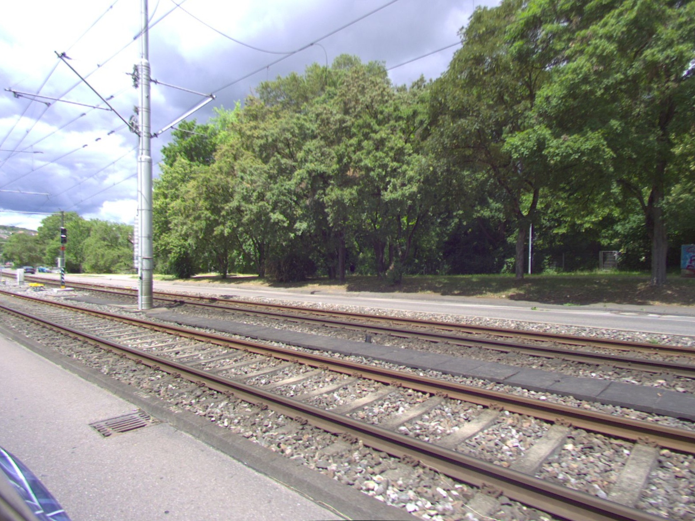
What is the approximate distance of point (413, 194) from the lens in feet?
55.3

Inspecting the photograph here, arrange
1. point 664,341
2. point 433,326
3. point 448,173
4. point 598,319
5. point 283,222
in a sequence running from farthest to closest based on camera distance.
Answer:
point 283,222
point 448,173
point 598,319
point 433,326
point 664,341

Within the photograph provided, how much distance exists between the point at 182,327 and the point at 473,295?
36.9ft

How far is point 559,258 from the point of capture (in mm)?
31982

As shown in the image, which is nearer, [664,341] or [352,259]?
[664,341]

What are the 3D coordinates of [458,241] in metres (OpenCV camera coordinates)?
(11.20, -1.91, 43.27)

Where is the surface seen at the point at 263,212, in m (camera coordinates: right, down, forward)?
(-4.46, -2.46, 23.07)

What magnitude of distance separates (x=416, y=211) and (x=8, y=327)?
51.1 ft

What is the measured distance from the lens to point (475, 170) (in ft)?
60.8

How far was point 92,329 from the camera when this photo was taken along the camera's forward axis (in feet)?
35.9

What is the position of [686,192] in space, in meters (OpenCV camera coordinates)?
(16.34, -3.21, 20.27)

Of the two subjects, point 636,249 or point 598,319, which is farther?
point 636,249

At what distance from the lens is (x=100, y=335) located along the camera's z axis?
9902mm

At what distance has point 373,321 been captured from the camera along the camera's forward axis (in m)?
10.8

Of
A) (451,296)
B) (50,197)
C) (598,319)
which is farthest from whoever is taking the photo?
(50,197)

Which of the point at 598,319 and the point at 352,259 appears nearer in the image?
the point at 598,319

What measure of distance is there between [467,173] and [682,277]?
31.2 feet

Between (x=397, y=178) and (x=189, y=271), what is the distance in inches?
1032

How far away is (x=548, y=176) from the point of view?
15079 millimetres

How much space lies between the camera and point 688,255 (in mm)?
17571

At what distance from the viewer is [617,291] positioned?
14434 mm

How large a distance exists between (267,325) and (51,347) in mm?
3985

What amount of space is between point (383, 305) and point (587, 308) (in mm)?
6271
